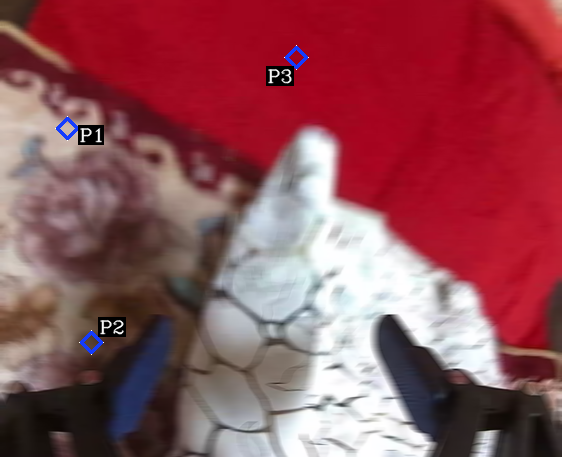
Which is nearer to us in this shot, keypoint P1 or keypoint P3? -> Keypoint P1.
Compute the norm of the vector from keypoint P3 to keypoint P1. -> About 275 millimetres.
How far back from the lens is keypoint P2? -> About 137 millimetres.
